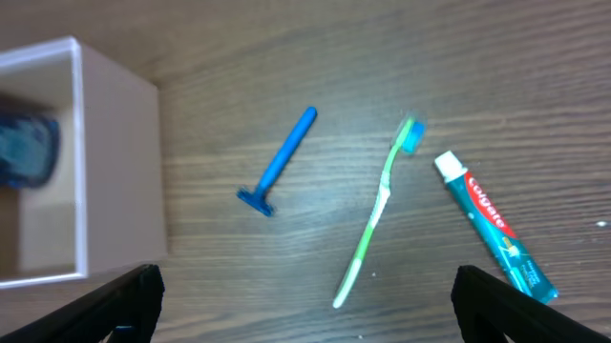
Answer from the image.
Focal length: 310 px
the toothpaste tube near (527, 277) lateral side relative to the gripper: right
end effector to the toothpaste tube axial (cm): 11.9
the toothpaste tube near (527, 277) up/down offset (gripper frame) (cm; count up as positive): -11.1
